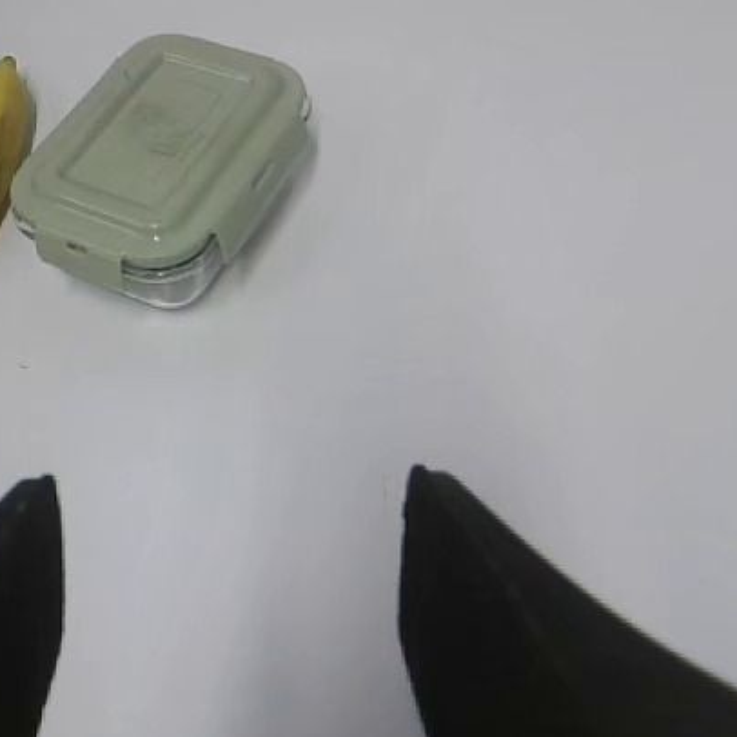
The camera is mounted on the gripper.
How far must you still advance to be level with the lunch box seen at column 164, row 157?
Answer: roughly 30 centimetres
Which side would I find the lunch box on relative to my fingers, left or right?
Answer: left
